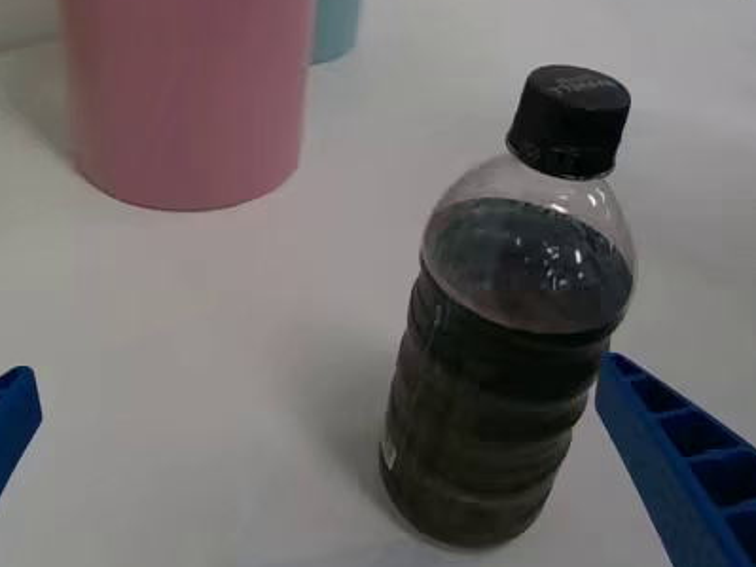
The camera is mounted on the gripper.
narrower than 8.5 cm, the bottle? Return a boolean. True
